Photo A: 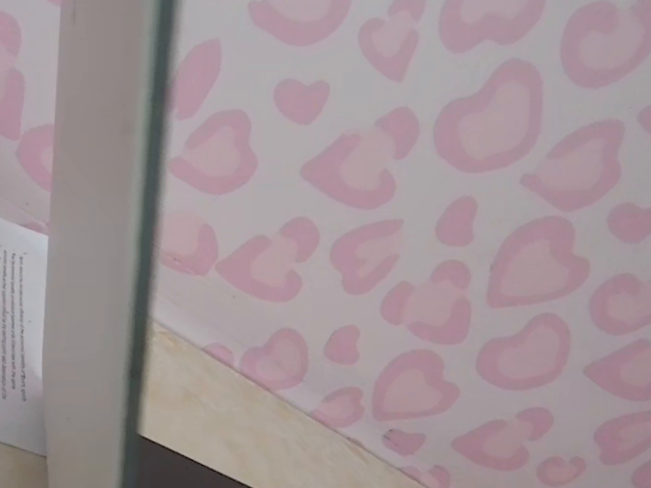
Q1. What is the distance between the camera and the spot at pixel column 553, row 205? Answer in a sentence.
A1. From the lens, the spot at pixel column 553, row 205 is about 23.1 inches away.

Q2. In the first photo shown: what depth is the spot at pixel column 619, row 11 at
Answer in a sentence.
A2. The distance between the lens and the spot at pixel column 619, row 11 is 21.4 inches.

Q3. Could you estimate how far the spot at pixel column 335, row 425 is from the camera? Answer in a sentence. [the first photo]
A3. The camera sees the spot at pixel column 335, row 425 at a depth of 24.8 inches.

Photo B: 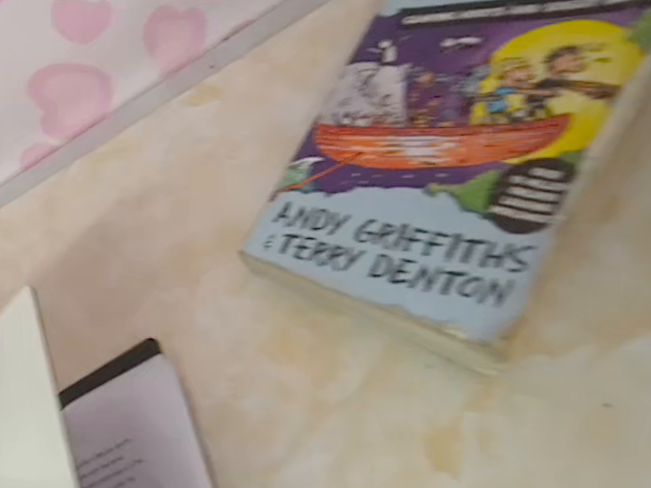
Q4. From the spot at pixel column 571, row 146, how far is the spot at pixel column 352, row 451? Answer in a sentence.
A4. The real-world distance between the spot at pixel column 571, row 146 and the spot at pixel column 352, row 451 is approximately 5.5 inches.

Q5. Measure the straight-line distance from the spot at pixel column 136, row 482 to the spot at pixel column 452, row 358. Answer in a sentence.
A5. The estimated distance from the spot at pixel column 452, row 358 to the spot at pixel column 136, row 482 is 6.2 inches.

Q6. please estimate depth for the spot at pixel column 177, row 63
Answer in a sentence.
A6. The depth of the spot at pixel column 177, row 63 is 17.8 inches.

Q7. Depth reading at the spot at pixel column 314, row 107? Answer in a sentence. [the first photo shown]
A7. Measured from the camera, the spot at pixel column 314, row 107 is 20.5 inches away.

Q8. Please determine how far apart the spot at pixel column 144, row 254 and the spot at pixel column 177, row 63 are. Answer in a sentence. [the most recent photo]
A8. The direct distance between the spot at pixel column 144, row 254 and the spot at pixel column 177, row 63 works out to 5.4 inches.

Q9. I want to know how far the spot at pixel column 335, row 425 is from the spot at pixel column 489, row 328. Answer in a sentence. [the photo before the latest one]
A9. Between the spot at pixel column 335, row 425 and the spot at pixel column 489, row 328, the distance is 5.8 inches.

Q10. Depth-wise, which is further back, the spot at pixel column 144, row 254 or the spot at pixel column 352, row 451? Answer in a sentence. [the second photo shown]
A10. Between the spot at pixel column 144, row 254 and the spot at pixel column 352, row 451, the more distant from the lens is the spot at pixel column 144, row 254.

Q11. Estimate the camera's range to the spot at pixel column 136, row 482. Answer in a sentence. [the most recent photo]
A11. The spot at pixel column 136, row 482 lies at roughly 12.5 inches from the camera.

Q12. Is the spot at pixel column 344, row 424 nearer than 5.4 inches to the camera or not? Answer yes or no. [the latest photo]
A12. no

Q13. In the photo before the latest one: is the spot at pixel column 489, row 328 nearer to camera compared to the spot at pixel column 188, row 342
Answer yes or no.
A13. no

